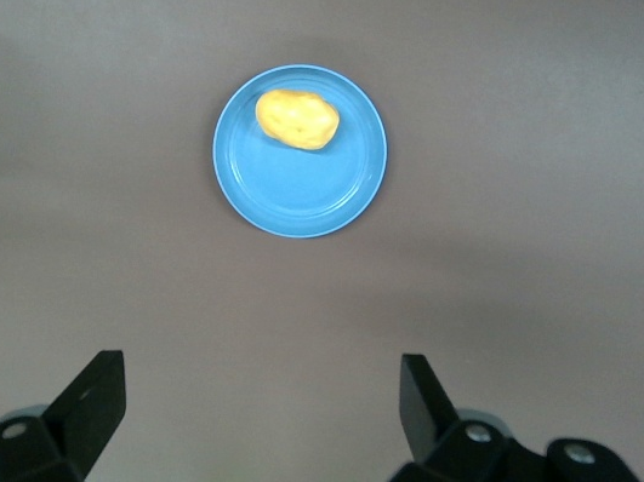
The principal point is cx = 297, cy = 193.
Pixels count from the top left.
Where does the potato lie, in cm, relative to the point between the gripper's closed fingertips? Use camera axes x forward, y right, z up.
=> (33.2, 0.9, 13.9)
